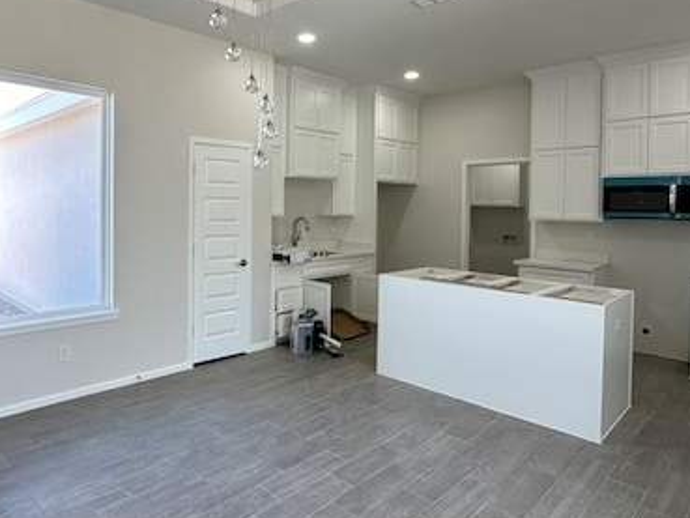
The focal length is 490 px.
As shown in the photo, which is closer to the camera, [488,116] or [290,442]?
[290,442]

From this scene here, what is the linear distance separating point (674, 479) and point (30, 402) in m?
4.06

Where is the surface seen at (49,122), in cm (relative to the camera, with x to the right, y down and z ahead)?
(-240, -111, 365)

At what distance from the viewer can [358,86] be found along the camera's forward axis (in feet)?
20.6

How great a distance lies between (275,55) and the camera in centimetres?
493

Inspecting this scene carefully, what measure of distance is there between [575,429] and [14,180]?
4.28m

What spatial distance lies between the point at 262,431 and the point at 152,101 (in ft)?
8.99

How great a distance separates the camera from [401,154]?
6.74 m

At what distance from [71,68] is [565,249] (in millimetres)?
5365

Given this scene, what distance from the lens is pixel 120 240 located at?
3.83m

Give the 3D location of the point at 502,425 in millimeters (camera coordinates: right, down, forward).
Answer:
(1032, 1107, 3663)

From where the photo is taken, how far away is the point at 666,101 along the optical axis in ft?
16.2

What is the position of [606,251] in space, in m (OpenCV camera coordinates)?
(2.75, -0.12, 5.74)

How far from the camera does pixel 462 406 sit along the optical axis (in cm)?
393

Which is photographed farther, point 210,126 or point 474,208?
point 474,208

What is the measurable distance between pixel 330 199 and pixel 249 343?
2.27 meters

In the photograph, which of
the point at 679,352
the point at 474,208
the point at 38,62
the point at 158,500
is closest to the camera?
the point at 158,500

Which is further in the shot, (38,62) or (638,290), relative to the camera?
(638,290)

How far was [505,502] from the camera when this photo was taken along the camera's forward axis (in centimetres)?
278

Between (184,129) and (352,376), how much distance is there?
8.62 ft

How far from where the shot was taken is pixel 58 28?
3264mm

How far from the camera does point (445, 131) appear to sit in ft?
22.4

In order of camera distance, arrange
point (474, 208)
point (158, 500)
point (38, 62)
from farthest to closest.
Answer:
point (474, 208) → point (38, 62) → point (158, 500)
